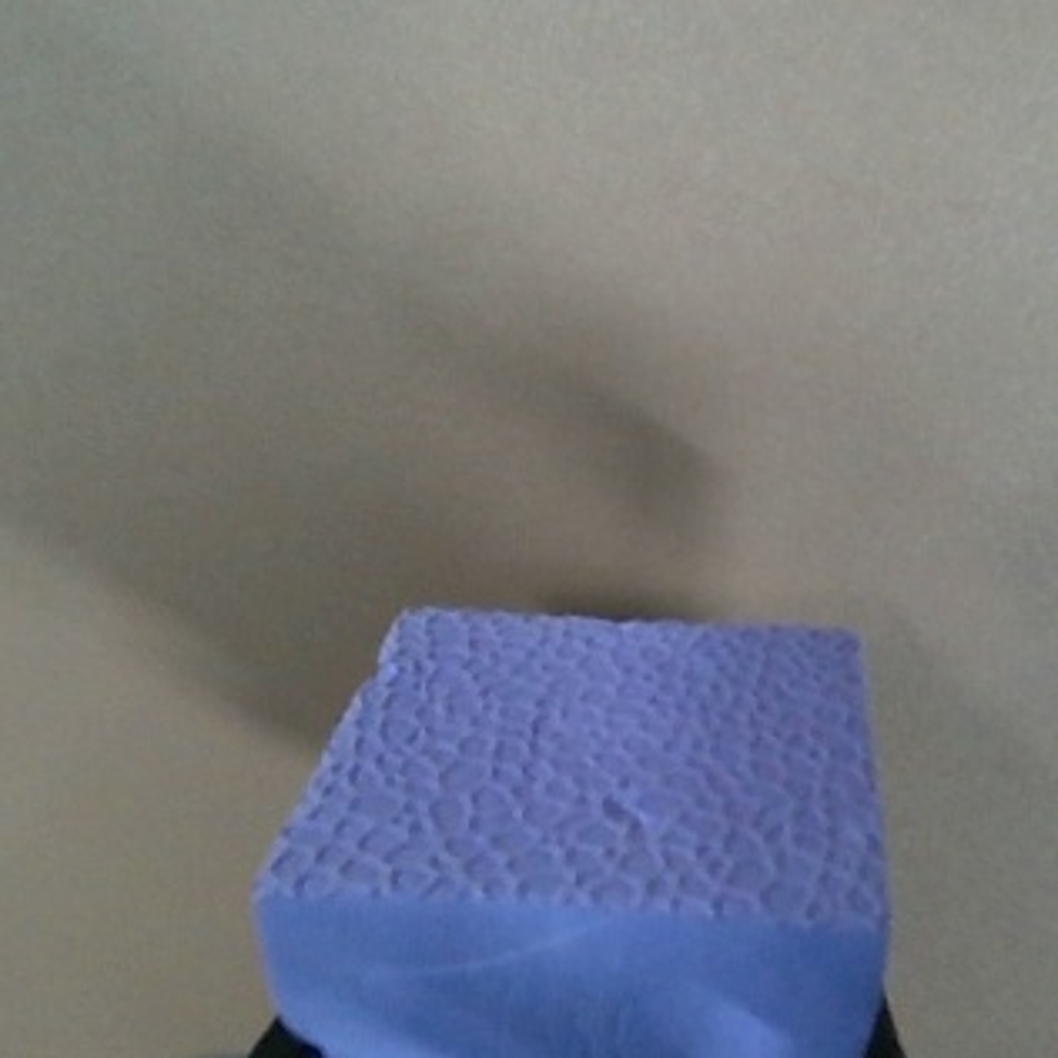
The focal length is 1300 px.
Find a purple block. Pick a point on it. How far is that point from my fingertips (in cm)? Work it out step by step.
Where the fingertips would meet: pixel (598, 1040), depth ≈ 16.4 cm
Purple block: pixel (570, 902), depth ≈ 11.5 cm
Forward = object depth - fingertip depth = 11.5 - 16.4 = -4.9 cm
Right of the fingertips ≈ 0.1 cm
Down from the fingertips ≈ -3.1 cm
Total distance = √(forward² + right² + down²) = √((-4.9)² + 0.1² + (-3.1)²) = 5.8 cm
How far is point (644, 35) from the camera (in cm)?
17.8
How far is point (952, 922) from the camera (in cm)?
22.9
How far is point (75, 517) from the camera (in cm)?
21.1
